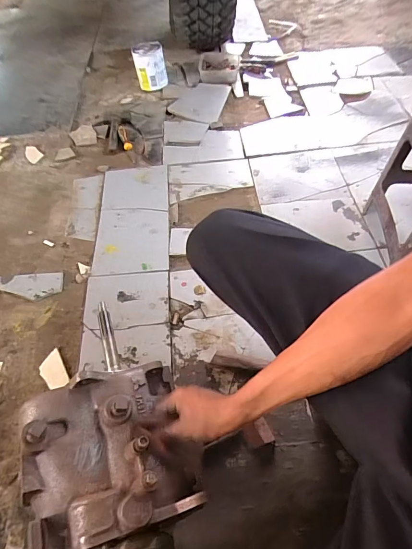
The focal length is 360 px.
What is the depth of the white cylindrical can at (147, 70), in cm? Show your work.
Endpoints: (145, 42), (154, 91)
True size ≈ 18.5 cm
Size in the image = √((154 − 145)² + (91 − 42)²) = 50 px
Distance = focal length × true size ÷ size in the image = 360 × 18.5 ÷ 50 = 133.2 cm
